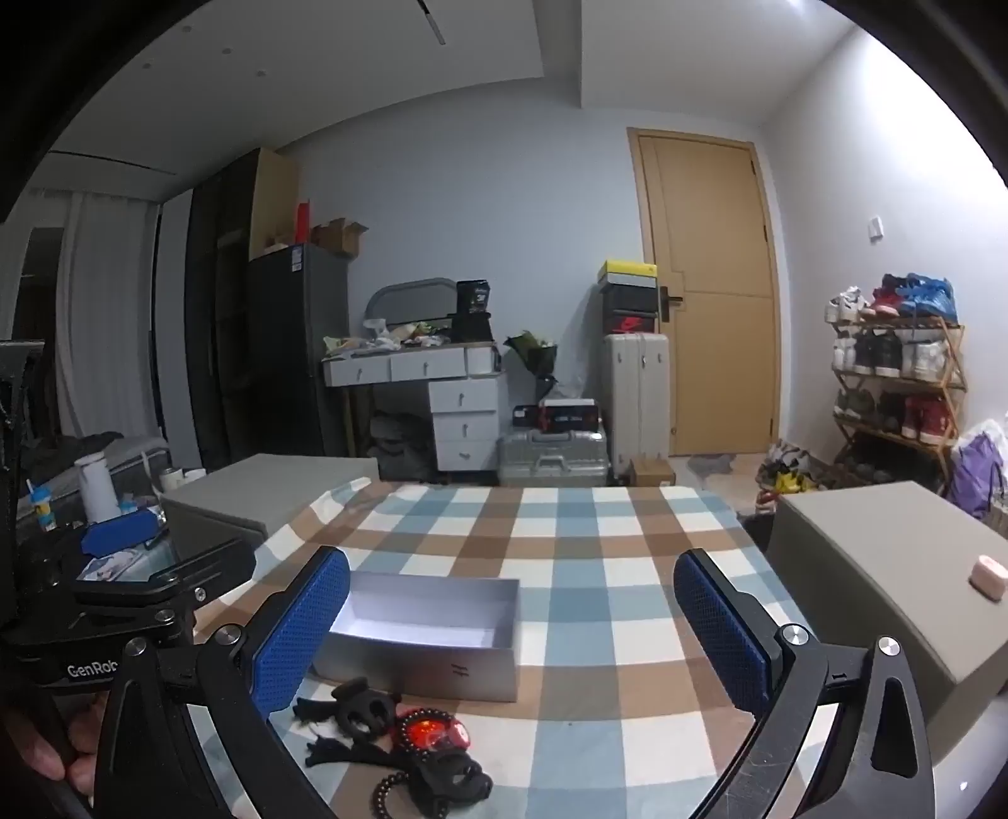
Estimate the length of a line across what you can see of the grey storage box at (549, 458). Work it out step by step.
Actual size ≈ 46.3 cm
Edge pixels: (499, 458), (607, 458)
Size in pixels = 607 - 499 = 108 px
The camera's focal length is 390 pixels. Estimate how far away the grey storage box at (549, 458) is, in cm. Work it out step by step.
Depth = focal length · actual size / size in pixels = 390 · 46.3 / 108 = 167.2 cm
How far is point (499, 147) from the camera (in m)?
1.96
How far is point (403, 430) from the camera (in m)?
2.17
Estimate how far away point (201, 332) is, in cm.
203.3
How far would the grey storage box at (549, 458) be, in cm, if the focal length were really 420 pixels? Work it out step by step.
Depth = focal length · actual size / size in pixels = 420 · 46.3 / 108 = 180.1 cm
